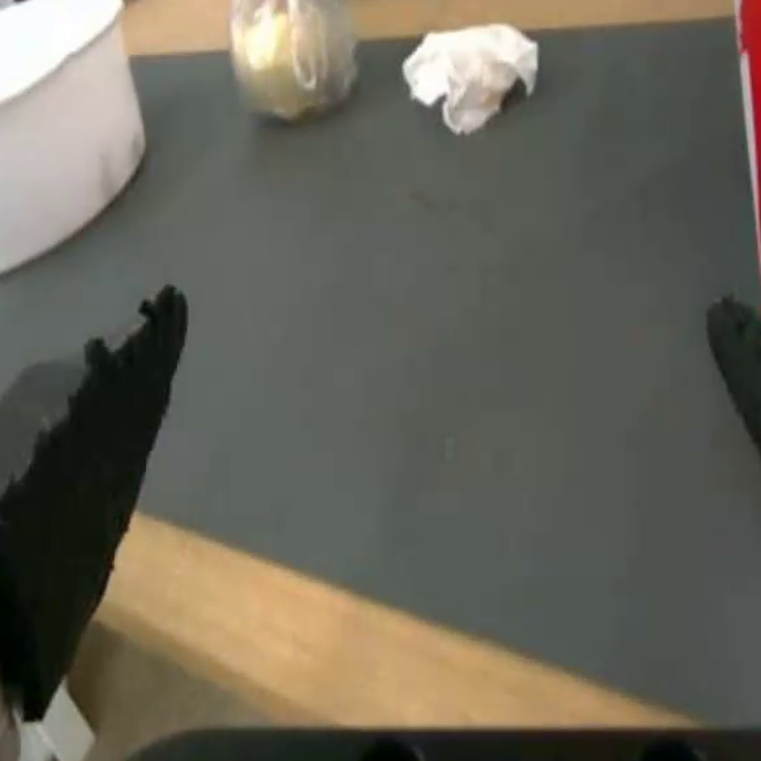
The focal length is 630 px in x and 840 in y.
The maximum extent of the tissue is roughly 8.5 cm.
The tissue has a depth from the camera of 42.3 cm.
